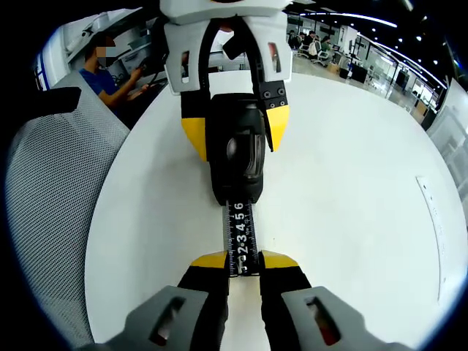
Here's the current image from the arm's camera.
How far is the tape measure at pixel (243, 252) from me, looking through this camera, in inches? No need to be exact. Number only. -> 4
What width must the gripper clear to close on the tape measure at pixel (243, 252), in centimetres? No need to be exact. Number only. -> 2
